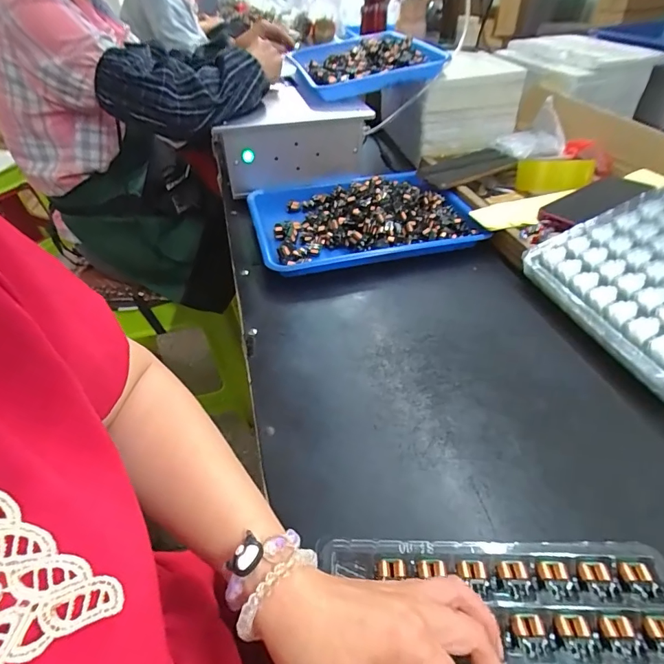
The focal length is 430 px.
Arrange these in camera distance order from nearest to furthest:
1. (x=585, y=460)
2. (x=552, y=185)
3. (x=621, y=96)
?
1. (x=585, y=460)
2. (x=552, y=185)
3. (x=621, y=96)

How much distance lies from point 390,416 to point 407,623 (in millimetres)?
206

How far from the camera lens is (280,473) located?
14.08 inches

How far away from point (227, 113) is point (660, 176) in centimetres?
66.5

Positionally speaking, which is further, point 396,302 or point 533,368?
point 396,302

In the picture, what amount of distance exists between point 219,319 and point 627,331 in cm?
78.7

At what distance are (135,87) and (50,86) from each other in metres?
0.14

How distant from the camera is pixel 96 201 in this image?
2.544 ft

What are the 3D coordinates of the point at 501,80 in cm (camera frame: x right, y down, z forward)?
(31.2, -46.2, 78.4)

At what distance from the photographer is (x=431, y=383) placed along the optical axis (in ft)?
1.44

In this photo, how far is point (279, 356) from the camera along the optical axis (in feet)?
1.55

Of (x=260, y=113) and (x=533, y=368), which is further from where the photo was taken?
(x=260, y=113)

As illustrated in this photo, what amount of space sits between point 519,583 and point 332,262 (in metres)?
0.41

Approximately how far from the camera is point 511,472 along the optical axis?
367mm

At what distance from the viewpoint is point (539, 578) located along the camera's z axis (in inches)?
11.49

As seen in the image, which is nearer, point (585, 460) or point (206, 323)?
point (585, 460)

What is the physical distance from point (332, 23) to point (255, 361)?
2.36 m

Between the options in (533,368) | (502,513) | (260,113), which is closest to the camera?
(502,513)

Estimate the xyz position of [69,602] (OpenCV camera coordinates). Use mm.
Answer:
(-97, 99, 157)

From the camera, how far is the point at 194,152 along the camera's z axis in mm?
1139

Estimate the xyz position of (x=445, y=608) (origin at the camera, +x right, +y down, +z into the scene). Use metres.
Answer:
(0.065, 0.158, 0.243)

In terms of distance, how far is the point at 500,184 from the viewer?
768 mm

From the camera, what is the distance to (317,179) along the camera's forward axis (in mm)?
736
